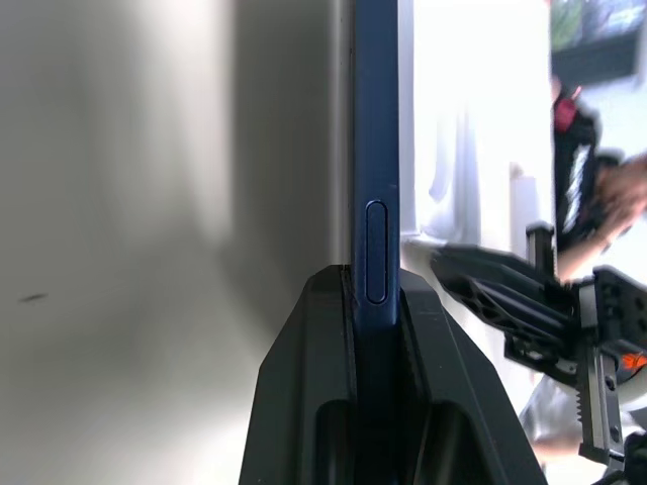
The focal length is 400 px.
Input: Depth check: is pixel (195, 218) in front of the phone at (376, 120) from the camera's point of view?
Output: No.
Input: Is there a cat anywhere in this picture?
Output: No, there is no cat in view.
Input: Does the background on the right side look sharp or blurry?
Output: Blurry
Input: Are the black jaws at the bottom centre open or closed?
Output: Closed
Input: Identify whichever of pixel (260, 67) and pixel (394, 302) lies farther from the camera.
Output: pixel (260, 67)
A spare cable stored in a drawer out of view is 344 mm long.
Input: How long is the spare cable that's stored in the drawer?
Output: The spare cable is 344 mm long.
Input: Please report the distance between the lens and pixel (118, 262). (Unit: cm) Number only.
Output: 8.3
